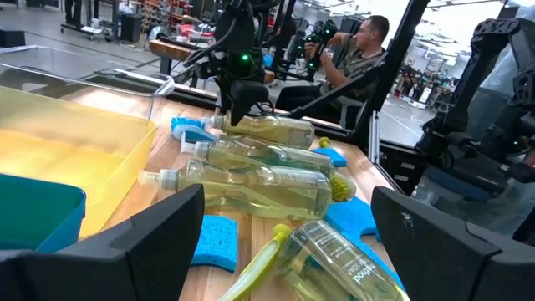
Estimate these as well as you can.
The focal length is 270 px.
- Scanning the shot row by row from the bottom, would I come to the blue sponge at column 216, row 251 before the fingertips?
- yes
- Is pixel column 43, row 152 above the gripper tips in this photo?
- yes
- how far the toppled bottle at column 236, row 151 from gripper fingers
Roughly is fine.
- 34 cm
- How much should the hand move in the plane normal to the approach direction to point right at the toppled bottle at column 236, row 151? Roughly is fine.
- 6 cm to the left / 9 cm down
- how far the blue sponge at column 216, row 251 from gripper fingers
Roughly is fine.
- 22 cm
